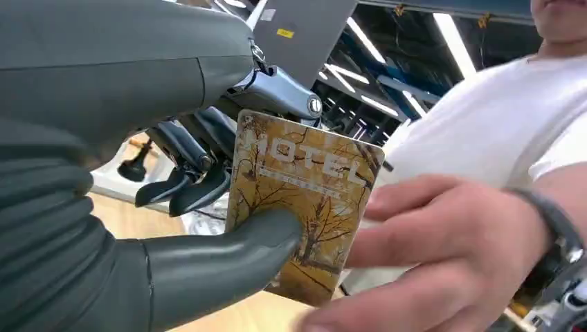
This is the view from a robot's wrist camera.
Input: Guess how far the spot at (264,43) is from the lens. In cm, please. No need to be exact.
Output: about 73 cm
